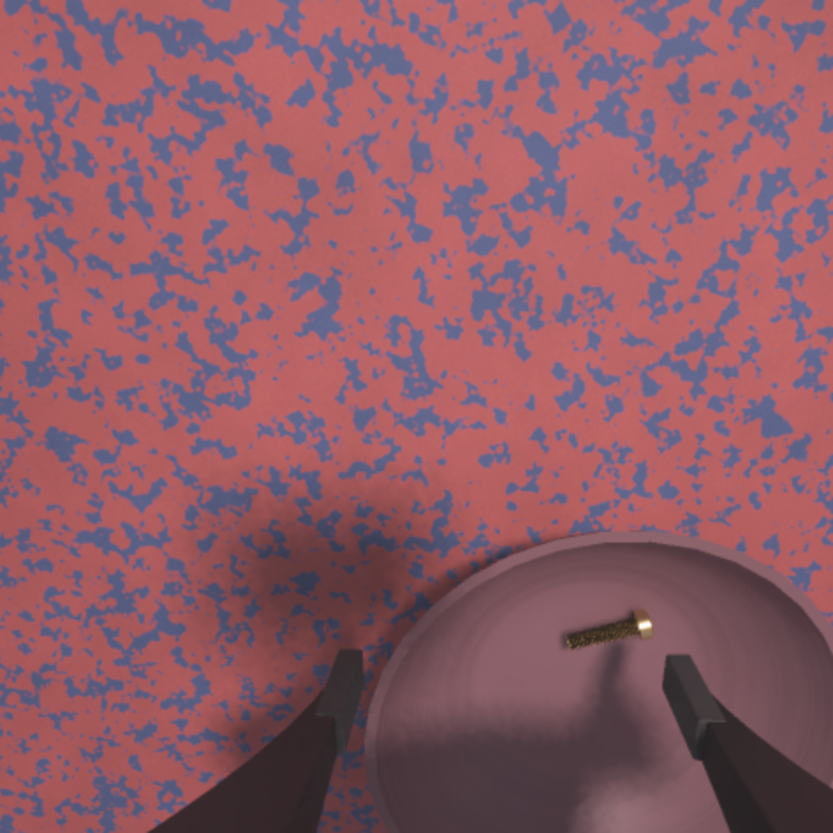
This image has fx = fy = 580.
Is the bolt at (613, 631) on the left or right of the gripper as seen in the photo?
right
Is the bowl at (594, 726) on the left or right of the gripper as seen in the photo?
right
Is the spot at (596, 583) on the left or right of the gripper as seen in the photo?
right
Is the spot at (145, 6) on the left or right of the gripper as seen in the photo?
left
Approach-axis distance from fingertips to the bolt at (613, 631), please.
2.7 cm
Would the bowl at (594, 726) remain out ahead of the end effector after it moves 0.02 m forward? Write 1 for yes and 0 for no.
1
